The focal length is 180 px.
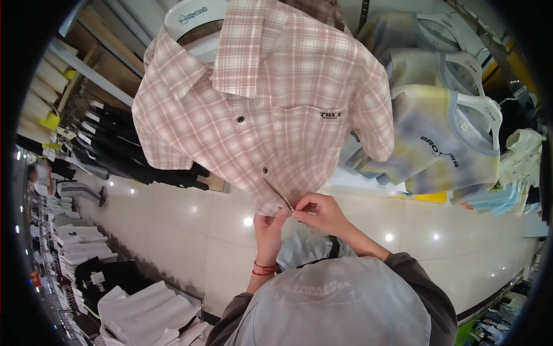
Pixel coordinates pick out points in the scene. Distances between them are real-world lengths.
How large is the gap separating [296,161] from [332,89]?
0.607 ft

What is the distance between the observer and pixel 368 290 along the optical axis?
0.196m

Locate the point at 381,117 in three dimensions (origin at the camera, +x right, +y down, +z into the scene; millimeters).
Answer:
(126, -81, 191)

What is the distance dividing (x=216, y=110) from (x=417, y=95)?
0.316 meters

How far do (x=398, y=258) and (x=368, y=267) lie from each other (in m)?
0.113

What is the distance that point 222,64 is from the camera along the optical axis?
0.130 metres

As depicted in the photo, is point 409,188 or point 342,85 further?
point 409,188

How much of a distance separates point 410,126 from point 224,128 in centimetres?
36.2

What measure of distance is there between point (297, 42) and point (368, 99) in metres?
0.106

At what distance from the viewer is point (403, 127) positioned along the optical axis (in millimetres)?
308

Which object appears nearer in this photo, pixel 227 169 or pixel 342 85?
pixel 342 85

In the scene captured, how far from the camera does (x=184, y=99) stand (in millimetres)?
194

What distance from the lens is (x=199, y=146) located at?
8.99 inches

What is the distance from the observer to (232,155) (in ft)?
0.879

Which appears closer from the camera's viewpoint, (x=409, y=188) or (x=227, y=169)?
(x=227, y=169)

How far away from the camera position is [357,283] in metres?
0.214

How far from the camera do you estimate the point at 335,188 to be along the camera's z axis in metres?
1.103

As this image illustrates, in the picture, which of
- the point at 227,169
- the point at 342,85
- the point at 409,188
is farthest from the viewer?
the point at 409,188

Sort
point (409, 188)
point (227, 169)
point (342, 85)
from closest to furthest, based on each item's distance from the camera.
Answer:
point (342, 85) < point (227, 169) < point (409, 188)

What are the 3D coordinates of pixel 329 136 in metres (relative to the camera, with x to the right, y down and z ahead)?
(0.080, -0.076, 0.288)

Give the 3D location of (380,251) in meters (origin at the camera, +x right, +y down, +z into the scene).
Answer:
(0.201, 0.145, 0.305)

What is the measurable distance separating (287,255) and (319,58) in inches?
18.27

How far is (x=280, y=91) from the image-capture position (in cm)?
20.1
